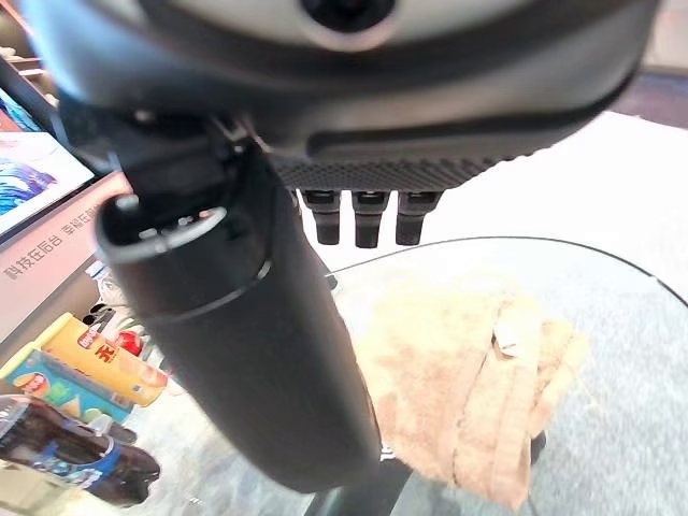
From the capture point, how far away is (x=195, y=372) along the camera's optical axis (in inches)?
3.02

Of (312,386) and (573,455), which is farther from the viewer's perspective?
(573,455)

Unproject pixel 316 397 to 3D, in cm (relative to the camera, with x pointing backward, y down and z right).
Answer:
(-9.3, 3.7, -0.7)

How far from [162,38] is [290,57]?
0.057 feet

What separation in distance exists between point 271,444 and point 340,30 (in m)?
0.10

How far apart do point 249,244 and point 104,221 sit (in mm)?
27

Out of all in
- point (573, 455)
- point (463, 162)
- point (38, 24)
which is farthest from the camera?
point (573, 455)

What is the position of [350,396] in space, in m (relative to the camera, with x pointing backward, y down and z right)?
(-0.103, 0.041, 0.003)

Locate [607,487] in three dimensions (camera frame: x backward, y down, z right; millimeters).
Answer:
(-211, 145, 177)

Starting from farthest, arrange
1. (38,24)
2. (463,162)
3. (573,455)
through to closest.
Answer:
(573,455) → (463,162) → (38,24)

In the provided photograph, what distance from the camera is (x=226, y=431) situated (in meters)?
0.09

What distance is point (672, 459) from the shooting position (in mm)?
212

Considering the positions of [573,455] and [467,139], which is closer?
[467,139]

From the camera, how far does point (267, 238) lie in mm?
68

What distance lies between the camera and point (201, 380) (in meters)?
0.08

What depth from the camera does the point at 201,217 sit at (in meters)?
0.06

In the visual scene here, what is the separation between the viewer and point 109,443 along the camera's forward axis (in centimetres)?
36.0

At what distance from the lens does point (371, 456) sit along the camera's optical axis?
0.12 m

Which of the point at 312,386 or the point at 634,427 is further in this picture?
the point at 634,427

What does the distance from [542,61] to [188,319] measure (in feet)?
0.25

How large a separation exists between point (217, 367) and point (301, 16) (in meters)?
0.07

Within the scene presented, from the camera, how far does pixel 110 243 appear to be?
6.1cm

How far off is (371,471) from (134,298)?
102mm
